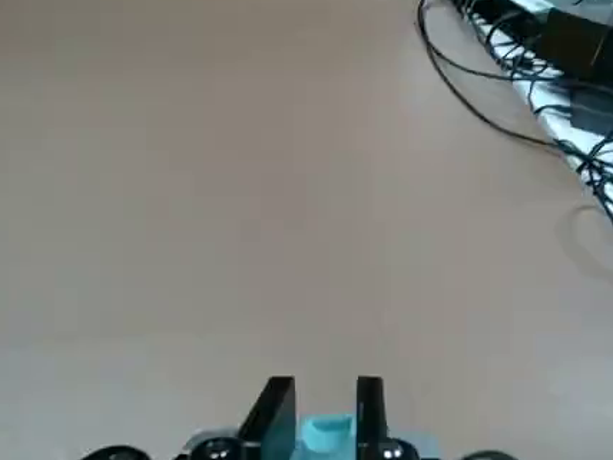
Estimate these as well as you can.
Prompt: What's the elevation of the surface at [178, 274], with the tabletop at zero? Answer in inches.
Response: 0.0

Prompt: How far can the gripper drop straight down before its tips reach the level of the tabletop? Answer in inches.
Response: 9.2

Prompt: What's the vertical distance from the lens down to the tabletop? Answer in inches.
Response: 15.0

